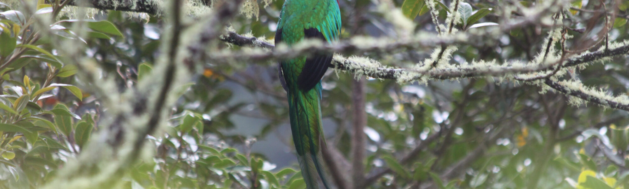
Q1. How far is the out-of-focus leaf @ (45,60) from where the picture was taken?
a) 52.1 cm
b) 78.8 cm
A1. b

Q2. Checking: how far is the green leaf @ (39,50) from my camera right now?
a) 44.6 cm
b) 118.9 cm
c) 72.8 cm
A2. c

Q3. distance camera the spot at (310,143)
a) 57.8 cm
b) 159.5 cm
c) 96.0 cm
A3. c

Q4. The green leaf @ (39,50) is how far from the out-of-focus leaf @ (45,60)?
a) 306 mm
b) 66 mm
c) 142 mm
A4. b

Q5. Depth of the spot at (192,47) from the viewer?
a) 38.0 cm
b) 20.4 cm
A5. a

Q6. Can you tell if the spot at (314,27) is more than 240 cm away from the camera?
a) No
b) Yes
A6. a

